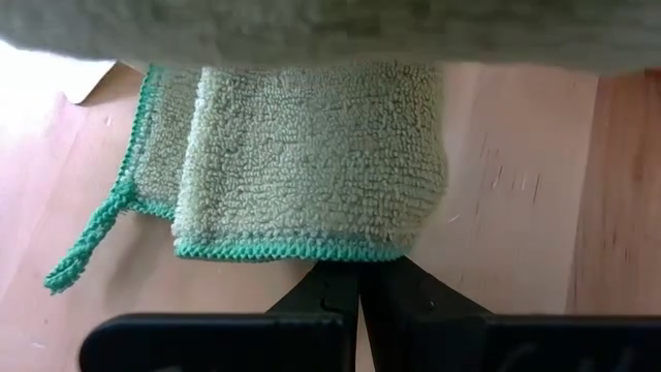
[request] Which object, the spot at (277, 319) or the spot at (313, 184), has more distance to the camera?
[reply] The spot at (313, 184) is the farther one.
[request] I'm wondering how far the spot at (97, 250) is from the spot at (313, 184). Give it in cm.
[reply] Straight line: 7.6cm.
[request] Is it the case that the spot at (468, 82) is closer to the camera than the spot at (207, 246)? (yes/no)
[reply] no
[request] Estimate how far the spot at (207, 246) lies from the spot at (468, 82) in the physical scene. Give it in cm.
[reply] That's roughly 10.3cm.
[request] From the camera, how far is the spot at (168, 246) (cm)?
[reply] 10.8cm.
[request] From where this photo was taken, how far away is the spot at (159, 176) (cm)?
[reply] Maybe 10.6cm.
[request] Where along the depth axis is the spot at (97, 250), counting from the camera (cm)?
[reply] Looks like 10.7cm.
